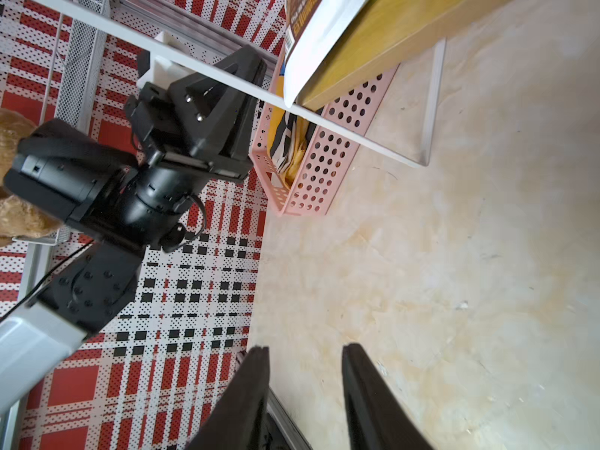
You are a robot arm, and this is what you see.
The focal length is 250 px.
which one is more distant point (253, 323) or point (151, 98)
point (253, 323)
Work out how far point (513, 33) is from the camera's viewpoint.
about 8.6 inches
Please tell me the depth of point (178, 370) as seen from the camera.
about 24.3 inches
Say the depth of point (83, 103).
about 18.6 inches
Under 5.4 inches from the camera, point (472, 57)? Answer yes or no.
no
